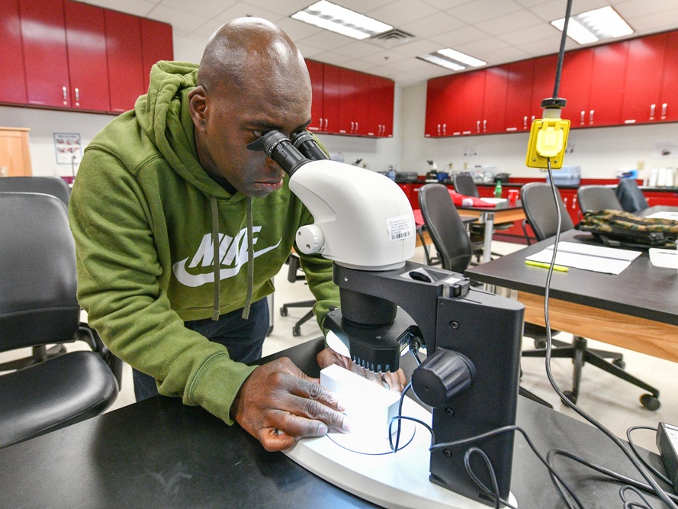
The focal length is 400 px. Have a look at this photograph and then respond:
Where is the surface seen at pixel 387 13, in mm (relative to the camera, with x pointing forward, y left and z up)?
(4143, -513, 2510)

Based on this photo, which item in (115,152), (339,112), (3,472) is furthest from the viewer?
(339,112)

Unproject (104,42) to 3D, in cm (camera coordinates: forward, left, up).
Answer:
(430, 248, 225)

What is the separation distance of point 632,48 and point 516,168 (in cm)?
205

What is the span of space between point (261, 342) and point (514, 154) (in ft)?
20.3

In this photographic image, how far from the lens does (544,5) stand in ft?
12.6

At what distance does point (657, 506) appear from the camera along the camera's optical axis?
0.43 metres

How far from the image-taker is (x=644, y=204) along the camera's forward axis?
331 centimetres

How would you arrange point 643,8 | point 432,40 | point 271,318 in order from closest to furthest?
point 271,318 → point 643,8 → point 432,40

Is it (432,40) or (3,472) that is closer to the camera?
(3,472)

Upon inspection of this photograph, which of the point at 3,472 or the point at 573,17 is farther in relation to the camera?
the point at 573,17

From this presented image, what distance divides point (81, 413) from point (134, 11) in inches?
186

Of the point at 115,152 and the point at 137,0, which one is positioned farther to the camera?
the point at 137,0

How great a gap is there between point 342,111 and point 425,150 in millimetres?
1990

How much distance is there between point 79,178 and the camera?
2.26 feet

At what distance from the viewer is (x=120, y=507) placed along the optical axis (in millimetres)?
422

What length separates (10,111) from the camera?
422 cm

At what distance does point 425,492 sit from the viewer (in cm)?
42

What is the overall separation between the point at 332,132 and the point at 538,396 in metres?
5.49

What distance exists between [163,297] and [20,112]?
4959 millimetres

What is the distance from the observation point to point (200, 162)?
79 centimetres

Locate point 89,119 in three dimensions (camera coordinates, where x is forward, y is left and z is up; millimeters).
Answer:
(4664, 2853, 1547)

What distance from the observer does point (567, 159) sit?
5786 mm
